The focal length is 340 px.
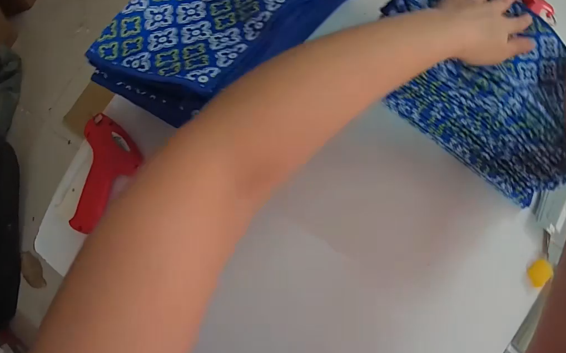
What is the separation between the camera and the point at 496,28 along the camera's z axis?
9.87 inches

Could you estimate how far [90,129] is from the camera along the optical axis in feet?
1.199

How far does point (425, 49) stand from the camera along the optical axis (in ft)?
0.729

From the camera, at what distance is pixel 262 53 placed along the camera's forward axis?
28.3cm

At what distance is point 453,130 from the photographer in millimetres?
384

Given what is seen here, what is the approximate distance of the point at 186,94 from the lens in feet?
0.796

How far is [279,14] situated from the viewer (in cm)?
28.0

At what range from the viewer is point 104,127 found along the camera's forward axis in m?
0.364

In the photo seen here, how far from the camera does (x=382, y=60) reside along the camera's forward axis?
0.706ft
